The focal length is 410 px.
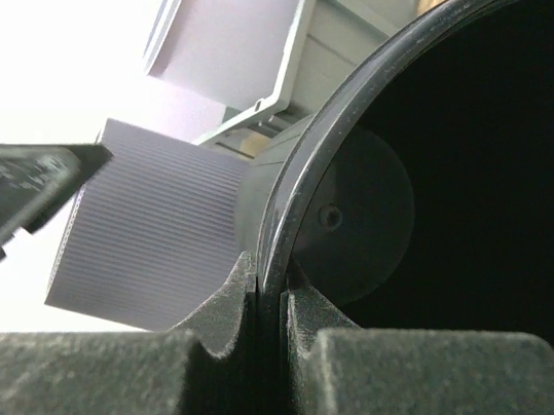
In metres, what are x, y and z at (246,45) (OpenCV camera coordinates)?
(-0.036, -0.188, 0.473)

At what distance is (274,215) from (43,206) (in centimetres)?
14.3

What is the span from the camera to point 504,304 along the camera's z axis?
20.1 cm

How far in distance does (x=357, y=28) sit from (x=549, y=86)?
32.8 centimetres

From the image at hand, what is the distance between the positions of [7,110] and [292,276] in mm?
854

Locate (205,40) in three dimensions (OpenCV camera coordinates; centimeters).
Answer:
(-8.1, -18.7, 45.6)

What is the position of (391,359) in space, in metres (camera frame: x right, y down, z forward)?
(0.009, 0.013, 0.033)

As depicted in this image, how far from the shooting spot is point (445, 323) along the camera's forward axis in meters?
0.21

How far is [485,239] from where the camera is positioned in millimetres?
211

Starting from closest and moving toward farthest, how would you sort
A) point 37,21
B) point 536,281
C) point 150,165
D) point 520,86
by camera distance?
point 520,86 → point 536,281 → point 150,165 → point 37,21

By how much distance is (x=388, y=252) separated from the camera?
0.23 m

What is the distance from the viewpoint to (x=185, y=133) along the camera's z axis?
92.6 cm

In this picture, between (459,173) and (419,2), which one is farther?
(419,2)

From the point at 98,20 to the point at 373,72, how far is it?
93.7 centimetres

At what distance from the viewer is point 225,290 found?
0.347 feet

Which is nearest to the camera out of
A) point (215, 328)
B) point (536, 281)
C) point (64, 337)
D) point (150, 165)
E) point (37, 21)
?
point (64, 337)

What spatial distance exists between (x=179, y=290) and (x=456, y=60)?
1.062 feet

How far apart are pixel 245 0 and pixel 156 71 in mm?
134

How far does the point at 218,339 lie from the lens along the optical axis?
0.239 feet

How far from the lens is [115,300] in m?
0.38

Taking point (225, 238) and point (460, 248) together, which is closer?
point (460, 248)

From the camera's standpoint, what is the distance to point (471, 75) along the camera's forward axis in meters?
0.17

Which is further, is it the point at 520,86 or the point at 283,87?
the point at 283,87
